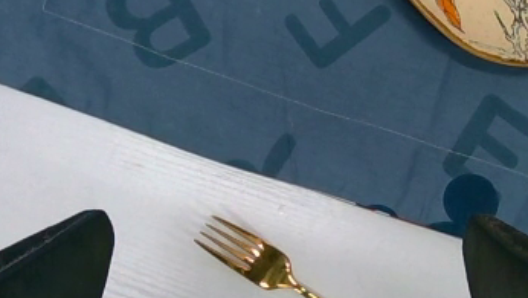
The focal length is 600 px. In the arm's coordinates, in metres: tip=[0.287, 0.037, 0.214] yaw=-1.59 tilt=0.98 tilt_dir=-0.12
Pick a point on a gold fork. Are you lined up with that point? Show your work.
Gold fork: pixel (257, 260)
Where the gripper would land if lowered vertically: (247, 215)
Gap right in the image: about 0.006 m
Gap up in the image: about -0.026 m
Image right, in the arm's axes = (cos(yaw), sin(yaw)) = (cos(-1.59), sin(-1.59)) = (-0.019, -1.000)
Image up, in the arm's axes = (-sin(yaw), cos(yaw)) = (1.000, -0.019)
Move = gap right * image right + gap up * image up = 0.006 * (-0.019, -1.000) + (-0.026) * (1.000, -0.019) = (-0.026, -0.006) m
Target = tip + move = (0.287, 0.037) + (-0.026, -0.006) = (0.261, 0.031) m
Distance to move = sqrt((-0.026)^2 + (-0.006)^2) = 0.027 m
Lined up (within 0.02 m)? 0.027 >= 0.02, so no
